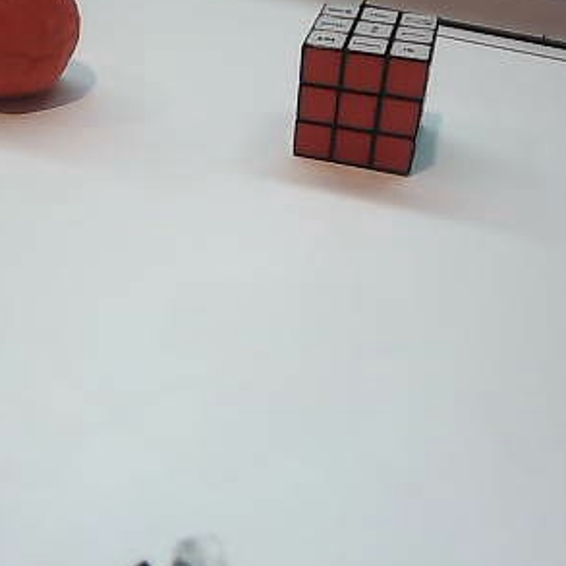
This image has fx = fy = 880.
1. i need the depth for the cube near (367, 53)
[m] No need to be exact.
0.39m from the camera.
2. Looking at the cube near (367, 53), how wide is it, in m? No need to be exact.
Best guess: 0.06m.
